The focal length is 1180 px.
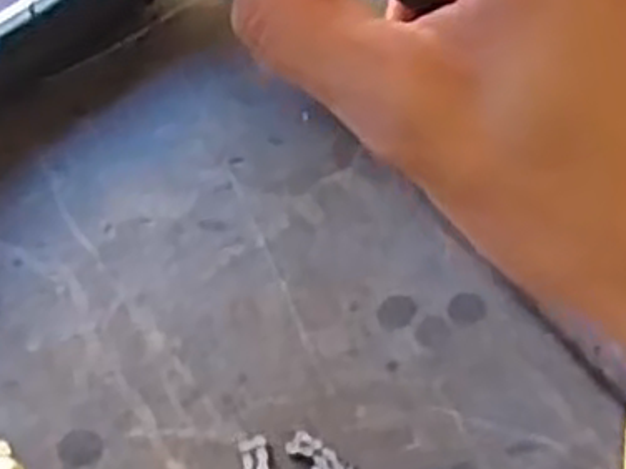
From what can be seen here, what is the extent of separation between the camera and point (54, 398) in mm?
914

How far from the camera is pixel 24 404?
91.0cm

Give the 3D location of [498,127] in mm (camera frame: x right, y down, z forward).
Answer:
(34, -20, 223)

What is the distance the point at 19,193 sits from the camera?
3.306 feet

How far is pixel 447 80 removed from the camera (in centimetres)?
22.5

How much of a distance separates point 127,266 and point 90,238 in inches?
1.63

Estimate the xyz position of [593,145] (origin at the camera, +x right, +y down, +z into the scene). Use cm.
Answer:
(5.1, -1.6, 21.8)

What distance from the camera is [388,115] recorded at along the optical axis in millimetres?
231

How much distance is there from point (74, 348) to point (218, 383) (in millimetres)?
120

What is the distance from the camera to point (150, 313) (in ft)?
3.165

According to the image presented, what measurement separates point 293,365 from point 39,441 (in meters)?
0.210

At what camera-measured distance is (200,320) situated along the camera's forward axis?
96.7cm

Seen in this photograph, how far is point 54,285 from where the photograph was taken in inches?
38.01

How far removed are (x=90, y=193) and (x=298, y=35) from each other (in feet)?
2.657

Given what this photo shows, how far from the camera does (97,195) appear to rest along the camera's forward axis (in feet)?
3.351

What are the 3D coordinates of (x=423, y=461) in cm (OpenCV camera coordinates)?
(8.6, 17.6, 91.3)

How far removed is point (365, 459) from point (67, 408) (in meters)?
0.235

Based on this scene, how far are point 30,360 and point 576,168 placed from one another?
0.767m
